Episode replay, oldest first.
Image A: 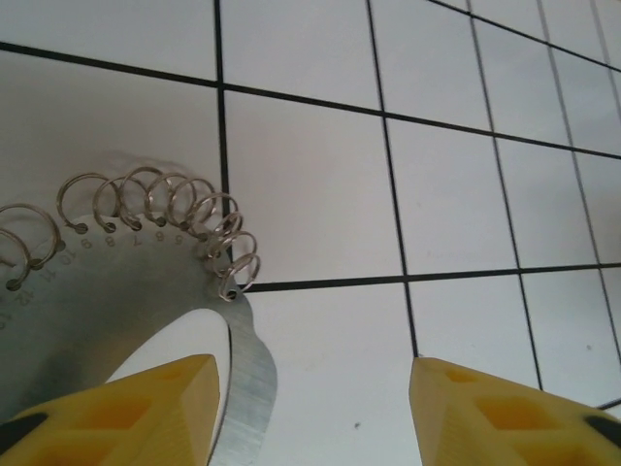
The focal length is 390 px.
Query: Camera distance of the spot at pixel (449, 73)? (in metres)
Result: Somewhere near 0.271 m.
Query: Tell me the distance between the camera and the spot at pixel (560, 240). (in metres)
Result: The depth is 0.289 m.
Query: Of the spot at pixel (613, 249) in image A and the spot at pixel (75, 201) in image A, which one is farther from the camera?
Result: The spot at pixel (613, 249) in image A sits farther back.
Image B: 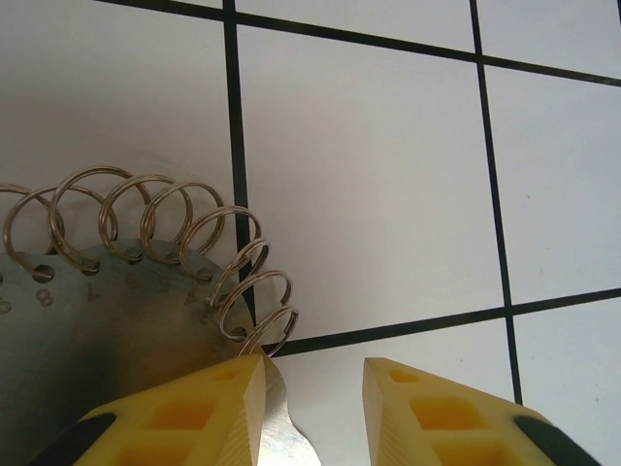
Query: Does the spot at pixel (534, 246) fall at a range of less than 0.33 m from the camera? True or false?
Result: true
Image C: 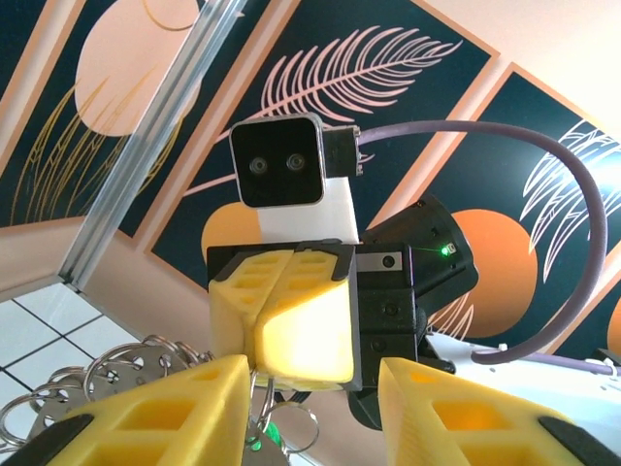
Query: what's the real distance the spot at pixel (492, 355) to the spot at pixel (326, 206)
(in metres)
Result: It's about 0.187 m.
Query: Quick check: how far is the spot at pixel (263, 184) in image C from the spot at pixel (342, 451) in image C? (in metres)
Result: Estimated: 0.712 m.
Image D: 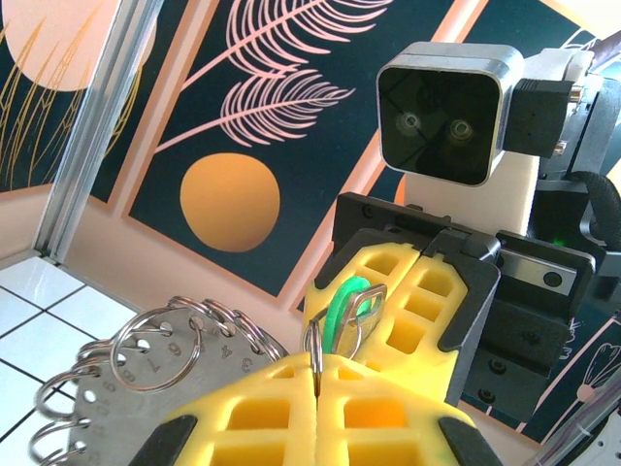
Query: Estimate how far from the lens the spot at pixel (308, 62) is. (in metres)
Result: Around 0.593 m.
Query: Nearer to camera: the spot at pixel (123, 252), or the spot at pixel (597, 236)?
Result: Going with the spot at pixel (597, 236).
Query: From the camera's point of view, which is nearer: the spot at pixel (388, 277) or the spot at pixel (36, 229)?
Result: The nearer one is the spot at pixel (388, 277).
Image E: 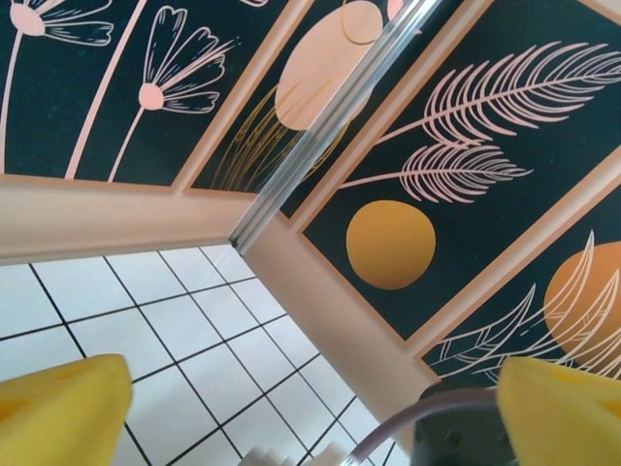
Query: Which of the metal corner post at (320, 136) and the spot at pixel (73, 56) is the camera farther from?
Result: The metal corner post at (320, 136) is further away.
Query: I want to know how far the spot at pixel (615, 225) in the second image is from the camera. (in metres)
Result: About 0.175 m.
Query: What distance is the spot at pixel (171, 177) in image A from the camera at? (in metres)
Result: Depth: 0.169 m.
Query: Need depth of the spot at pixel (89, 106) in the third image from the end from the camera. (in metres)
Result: 0.529 m or so.
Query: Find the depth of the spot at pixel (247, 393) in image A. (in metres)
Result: Approximately 0.165 m.
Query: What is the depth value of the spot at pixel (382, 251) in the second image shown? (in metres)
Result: 0.127 m or so.
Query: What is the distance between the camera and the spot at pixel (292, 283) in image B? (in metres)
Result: Roughly 0.114 m.
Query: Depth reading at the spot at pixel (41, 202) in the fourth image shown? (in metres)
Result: That's 0.641 m.
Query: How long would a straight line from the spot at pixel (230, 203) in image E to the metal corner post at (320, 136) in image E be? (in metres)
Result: About 0.230 m.
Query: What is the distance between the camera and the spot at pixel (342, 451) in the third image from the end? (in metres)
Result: Approximately 0.738 m.
